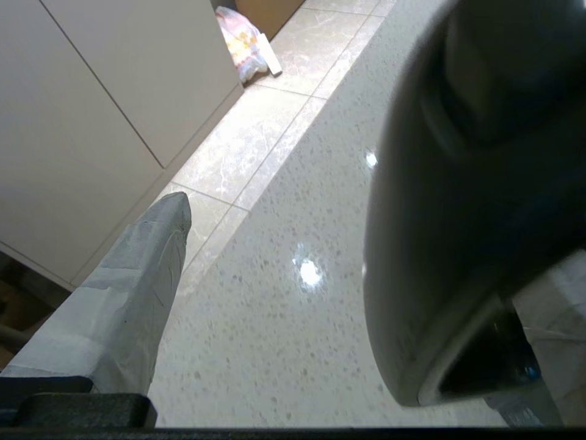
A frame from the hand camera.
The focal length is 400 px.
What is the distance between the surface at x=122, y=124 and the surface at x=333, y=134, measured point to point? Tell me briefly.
Close to 3.8 ft.
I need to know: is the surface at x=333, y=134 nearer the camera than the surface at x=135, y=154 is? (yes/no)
Yes
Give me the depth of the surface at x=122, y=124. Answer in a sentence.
It's 4.3 ft away.
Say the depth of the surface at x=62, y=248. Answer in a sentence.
That's 4.1 ft.
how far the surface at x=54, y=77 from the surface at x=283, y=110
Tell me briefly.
~2.7 ft
